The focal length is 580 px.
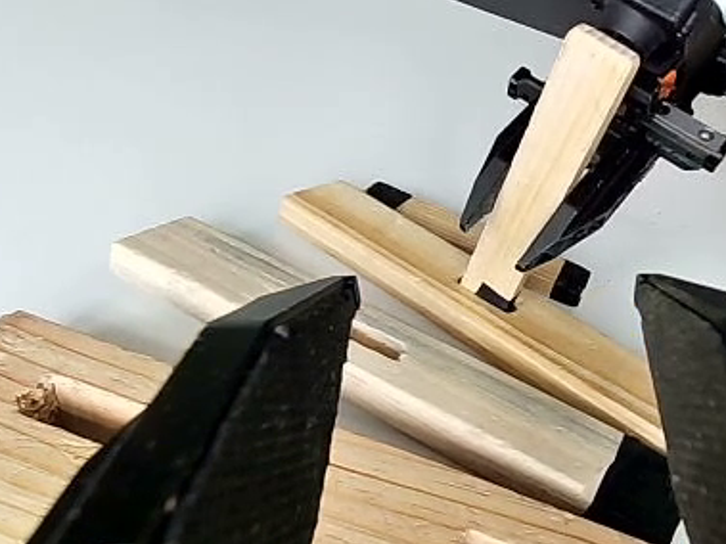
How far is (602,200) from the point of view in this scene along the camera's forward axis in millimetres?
224

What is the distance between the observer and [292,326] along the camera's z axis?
0.078 meters

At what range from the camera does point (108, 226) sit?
30.2cm

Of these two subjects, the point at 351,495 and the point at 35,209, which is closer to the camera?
the point at 351,495

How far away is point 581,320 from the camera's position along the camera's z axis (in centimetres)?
28.0

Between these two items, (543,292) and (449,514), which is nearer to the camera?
(449,514)

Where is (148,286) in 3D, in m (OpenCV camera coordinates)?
(-0.082, 0.005, 0.251)

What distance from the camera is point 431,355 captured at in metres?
0.230

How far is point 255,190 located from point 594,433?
21.7cm

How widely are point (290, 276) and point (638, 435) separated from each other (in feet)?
0.509

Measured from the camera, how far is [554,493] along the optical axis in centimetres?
19.4

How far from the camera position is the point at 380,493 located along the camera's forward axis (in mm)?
183

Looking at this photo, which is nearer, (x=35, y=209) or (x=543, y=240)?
(x=543, y=240)

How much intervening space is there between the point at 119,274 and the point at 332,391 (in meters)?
0.189

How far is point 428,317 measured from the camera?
0.261 meters

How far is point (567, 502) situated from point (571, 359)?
6.4cm

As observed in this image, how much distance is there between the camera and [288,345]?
0.249ft

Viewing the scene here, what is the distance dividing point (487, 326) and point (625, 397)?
0.211ft

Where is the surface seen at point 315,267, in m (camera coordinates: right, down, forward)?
(-0.022, -0.002, 0.289)

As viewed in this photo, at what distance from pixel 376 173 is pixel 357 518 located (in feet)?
0.724

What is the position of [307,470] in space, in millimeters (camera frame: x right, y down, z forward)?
(-7, 27, 82)
